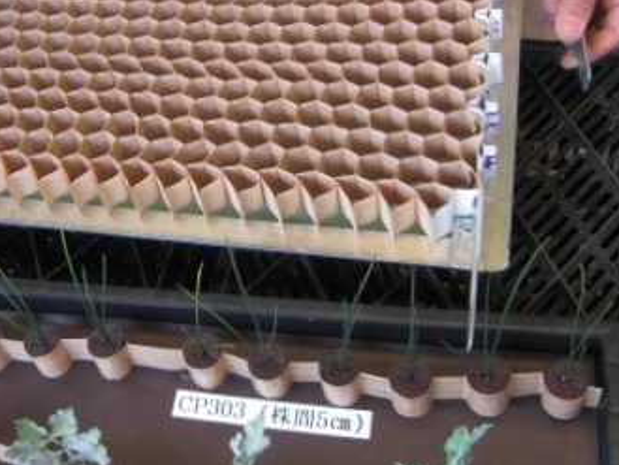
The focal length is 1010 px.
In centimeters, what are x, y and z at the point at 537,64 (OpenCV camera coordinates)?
(22, -17, 102)

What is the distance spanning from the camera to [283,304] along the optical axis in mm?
835

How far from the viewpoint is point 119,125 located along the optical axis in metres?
0.88

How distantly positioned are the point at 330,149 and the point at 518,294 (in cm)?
20

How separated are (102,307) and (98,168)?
0.39 feet

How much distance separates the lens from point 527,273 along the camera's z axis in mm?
887

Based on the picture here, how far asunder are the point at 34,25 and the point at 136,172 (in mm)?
225

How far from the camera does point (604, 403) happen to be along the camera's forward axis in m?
0.77

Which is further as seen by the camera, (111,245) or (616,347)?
(111,245)

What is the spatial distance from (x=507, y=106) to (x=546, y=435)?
0.92ft

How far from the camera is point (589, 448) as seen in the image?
2.53 feet

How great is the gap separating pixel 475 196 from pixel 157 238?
0.26 metres

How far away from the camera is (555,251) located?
898mm

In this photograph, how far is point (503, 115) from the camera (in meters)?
0.88

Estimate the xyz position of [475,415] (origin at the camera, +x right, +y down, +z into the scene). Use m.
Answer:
(0.12, 0.14, 0.80)

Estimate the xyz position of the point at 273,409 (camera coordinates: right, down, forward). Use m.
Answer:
(-0.03, 0.14, 0.81)

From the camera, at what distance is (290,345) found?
0.85 m

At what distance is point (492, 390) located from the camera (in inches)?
30.6

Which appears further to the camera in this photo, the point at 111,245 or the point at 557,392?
the point at 111,245

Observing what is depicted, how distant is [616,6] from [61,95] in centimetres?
49

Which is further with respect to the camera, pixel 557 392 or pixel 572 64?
pixel 572 64
